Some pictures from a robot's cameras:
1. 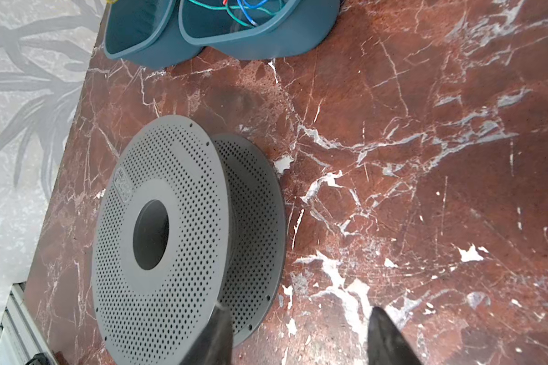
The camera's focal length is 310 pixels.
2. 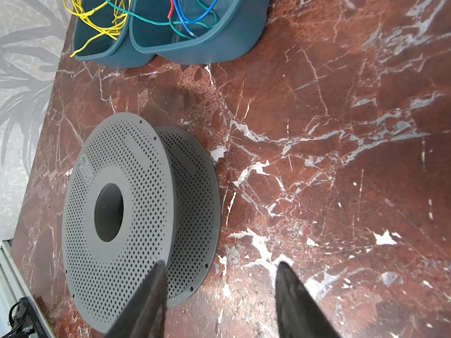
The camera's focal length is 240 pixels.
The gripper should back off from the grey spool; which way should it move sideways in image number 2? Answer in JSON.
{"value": "right"}
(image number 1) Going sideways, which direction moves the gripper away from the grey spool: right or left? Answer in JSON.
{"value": "right"}
